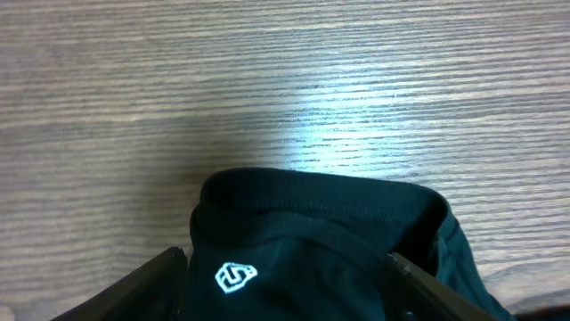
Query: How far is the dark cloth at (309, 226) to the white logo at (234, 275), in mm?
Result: ~42 mm
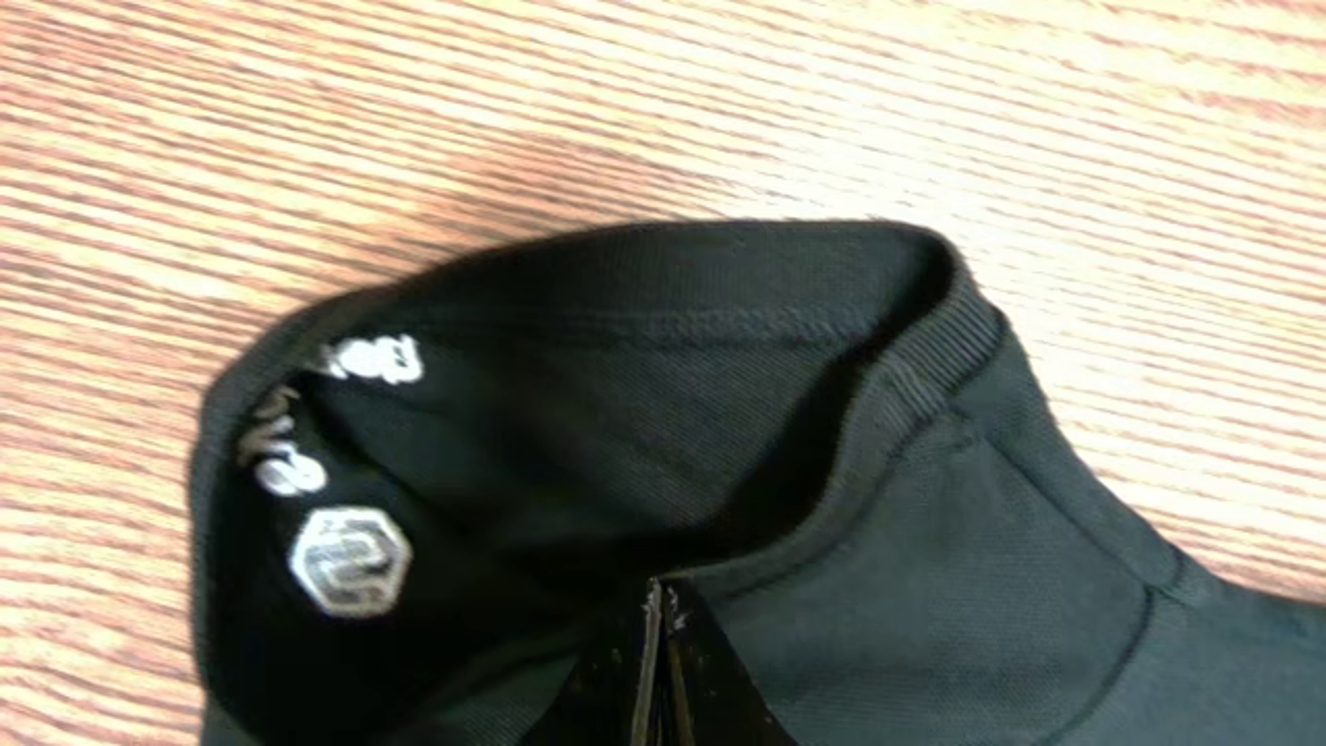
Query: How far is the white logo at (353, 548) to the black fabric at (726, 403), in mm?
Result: ~69 mm
